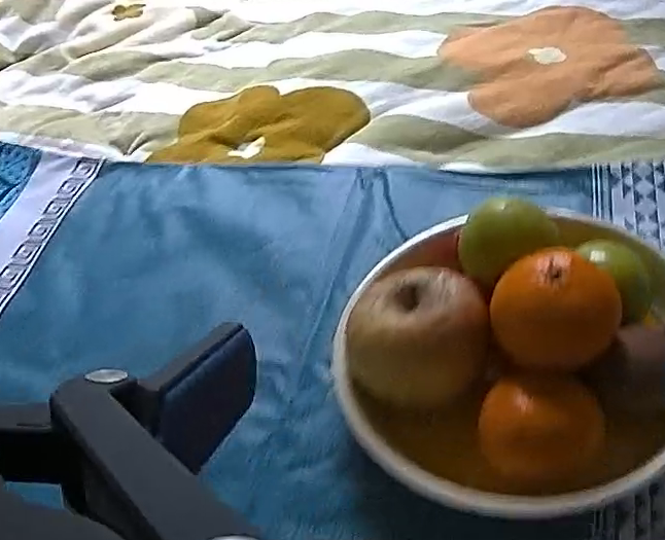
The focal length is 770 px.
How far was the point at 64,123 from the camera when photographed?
42.25 inches

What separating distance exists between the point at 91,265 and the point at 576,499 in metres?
0.369

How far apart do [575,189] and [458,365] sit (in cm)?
20.3

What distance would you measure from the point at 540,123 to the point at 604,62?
0.501ft

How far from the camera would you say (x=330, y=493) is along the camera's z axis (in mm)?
377

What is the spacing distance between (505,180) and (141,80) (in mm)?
748

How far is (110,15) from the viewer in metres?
1.238

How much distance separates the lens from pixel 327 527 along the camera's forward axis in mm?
364

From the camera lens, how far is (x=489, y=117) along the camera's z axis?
90.2 cm

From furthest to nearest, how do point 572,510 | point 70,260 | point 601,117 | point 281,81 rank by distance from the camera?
point 281,81 → point 601,117 → point 70,260 → point 572,510

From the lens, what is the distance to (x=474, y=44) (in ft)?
3.313

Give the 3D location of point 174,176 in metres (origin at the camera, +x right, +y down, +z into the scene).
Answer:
(-0.126, -0.071, 0.595)

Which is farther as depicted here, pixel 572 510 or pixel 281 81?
pixel 281 81

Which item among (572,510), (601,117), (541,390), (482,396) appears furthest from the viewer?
(601,117)

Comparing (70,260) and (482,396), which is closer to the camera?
(482,396)

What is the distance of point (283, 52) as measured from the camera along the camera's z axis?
1.091m

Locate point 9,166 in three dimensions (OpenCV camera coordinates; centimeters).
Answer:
(-28.8, -8.2, 63.4)

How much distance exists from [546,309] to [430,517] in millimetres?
116

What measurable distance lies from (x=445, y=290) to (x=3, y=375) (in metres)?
0.296

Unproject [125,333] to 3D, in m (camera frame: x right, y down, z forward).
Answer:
(-0.134, 0.043, 0.483)

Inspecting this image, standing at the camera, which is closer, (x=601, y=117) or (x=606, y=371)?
(x=606, y=371)

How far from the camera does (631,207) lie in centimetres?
48.4

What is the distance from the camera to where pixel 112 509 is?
3.02 inches
